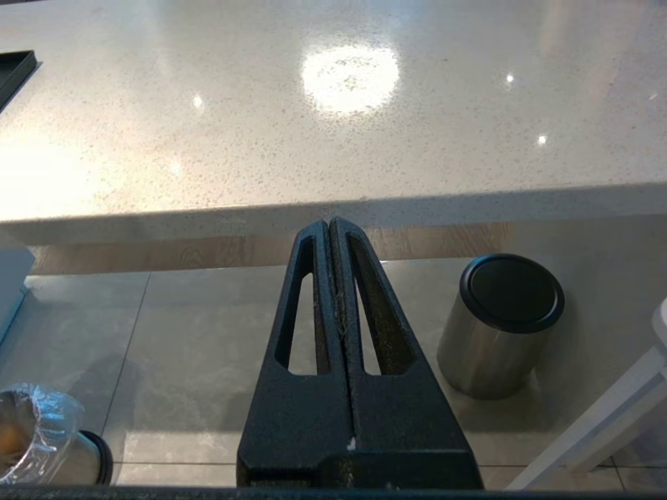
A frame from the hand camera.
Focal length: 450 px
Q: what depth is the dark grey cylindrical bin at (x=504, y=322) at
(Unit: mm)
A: 901
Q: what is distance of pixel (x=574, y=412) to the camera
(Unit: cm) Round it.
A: 98
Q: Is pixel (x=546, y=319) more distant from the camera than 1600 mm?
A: no
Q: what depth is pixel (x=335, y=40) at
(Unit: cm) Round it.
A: 59
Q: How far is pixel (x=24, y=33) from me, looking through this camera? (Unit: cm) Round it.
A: 69
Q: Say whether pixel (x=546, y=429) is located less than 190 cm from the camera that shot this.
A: yes
